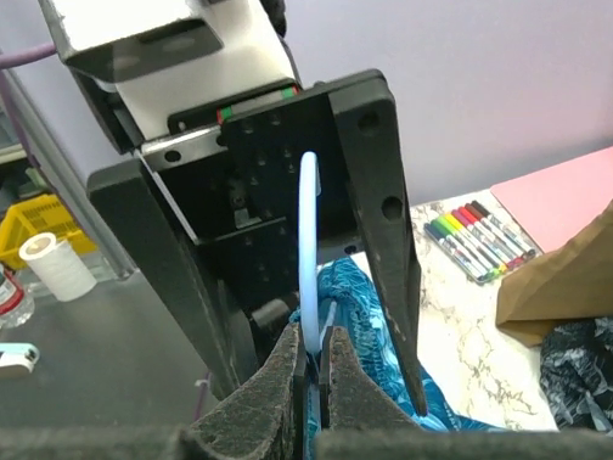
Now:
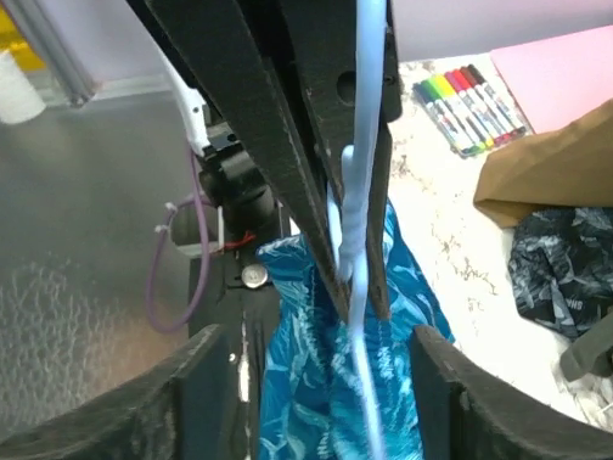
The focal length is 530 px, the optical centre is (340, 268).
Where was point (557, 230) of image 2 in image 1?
[581, 342]
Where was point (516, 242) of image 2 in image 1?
[543, 359]
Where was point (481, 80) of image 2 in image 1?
[485, 213]
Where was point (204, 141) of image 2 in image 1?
hidden
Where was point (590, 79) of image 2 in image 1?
[588, 199]
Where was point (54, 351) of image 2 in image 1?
out of view
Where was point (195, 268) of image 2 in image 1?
hidden
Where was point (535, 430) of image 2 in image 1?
on the gripper
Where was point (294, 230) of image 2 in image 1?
hidden
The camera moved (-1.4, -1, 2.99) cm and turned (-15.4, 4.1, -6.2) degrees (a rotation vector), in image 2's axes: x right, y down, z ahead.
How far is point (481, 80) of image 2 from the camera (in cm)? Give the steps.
Same point in image 1: (485, 213)
Lens distortion: small
With the camera's turn undone = (485, 213) rotated by (15.4, -4.1, 6.2) degrees = (466, 79)
Shift in x = 466 - 481 = -15 px
Pixels from centre = 466 - 340 = 126 px
Depth = (focal length × move right - pixels from centre × move ahead) / shift = (530 × (-1.4) - 126 × 2.99) / (-15) = (-742 - 376.74) / (-15) = -1118.74 / (-15) = 74.6 cm
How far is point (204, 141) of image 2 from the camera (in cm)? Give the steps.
Same point in image 1: hidden, so can't triangulate
Estimated depth ≈ 51.8 cm
